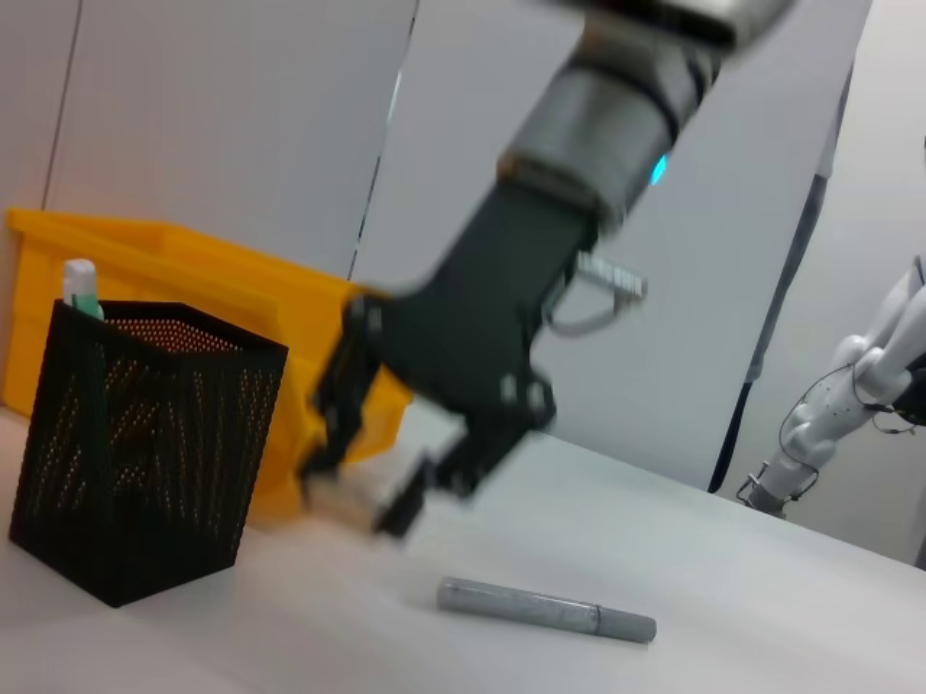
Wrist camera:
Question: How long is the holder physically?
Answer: 14.3 cm

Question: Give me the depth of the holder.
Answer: 34.9 cm

